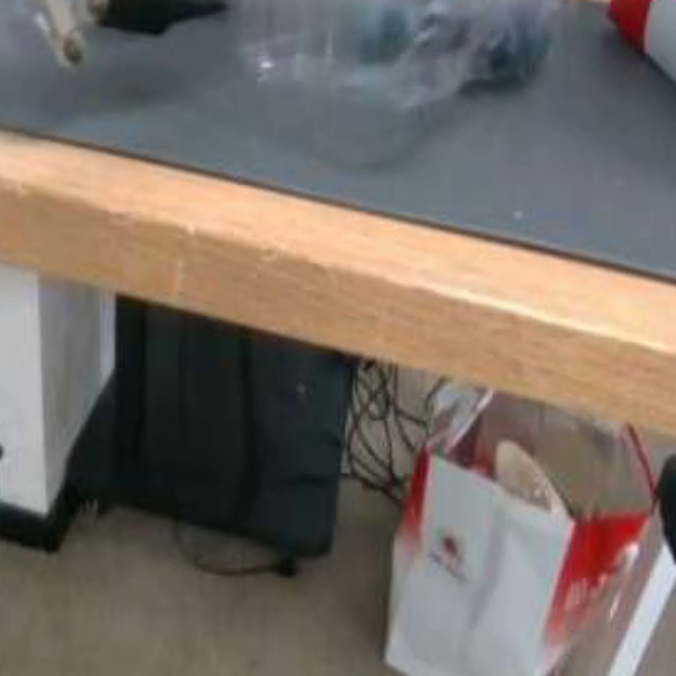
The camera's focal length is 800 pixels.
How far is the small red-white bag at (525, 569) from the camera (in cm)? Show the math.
Real span: about 30.5 cm
Endpoints: (400, 528), (616, 599)
Span in the image = sqrt((616 - 400)^2 + (599 - 528)^2) = 227 px
Depth = focal length * real span / span in the image = 800 * 30.5 / 227 = 107.5 cm
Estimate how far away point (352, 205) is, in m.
0.27
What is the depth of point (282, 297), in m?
0.25
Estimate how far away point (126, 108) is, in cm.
29.9
